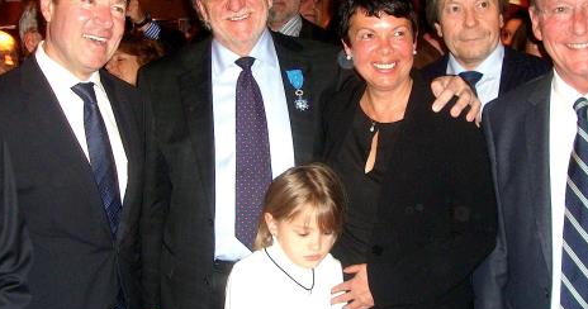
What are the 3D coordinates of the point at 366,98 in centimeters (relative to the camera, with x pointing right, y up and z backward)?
(29, 22, -235)

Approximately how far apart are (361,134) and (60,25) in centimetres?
120

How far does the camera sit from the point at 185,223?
7.76 feet

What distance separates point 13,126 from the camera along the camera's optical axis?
77.6 inches

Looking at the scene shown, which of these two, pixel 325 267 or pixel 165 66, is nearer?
pixel 325 267

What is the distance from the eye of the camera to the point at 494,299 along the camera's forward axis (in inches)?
86.9

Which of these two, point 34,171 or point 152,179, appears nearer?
point 34,171

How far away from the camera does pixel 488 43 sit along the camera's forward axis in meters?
2.80

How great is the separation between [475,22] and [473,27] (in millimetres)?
31

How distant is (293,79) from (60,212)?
1.10 meters

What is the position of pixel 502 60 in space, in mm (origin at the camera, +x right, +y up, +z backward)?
(995, 454, -2874)

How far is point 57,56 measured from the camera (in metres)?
2.14

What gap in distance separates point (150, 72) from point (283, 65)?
1.93 ft

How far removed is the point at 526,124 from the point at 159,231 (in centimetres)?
151

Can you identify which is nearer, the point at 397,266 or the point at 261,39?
the point at 397,266

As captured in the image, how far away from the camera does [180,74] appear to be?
252cm

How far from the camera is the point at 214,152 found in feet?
7.80

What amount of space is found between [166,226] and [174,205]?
5.1 inches

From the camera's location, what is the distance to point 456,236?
2.11 meters

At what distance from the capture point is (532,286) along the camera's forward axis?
6.68ft

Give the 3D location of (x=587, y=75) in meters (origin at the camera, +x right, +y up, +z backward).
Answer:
(0.95, 0.26, -1.97)
